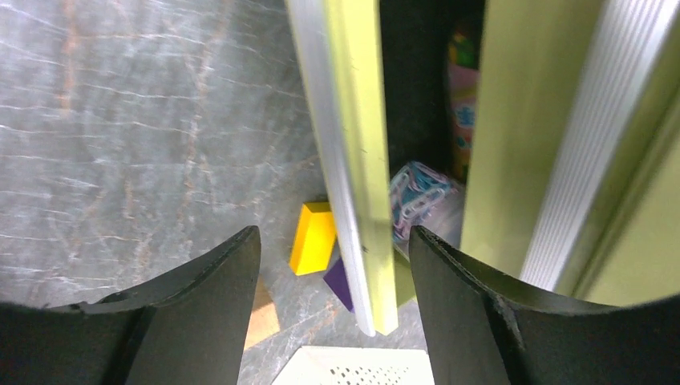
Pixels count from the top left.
Compared with pixel (x=39, y=151), is pixel (x=156, y=201) farther from the camera? True or false? -> true
Which is the far one, pixel (x=24, y=114) or pixel (x=643, y=84)? -> pixel (x=24, y=114)
How far away does pixel (x=55, y=95) sit from the point where this was shot? Round it. -> 13 centimeters
Which lies at the greater depth: pixel (x=574, y=54) or pixel (x=18, y=115)? -> pixel (x=18, y=115)
How far does pixel (x=18, y=115) sit from pixel (x=156, y=201)? Round it. -> 6 centimeters
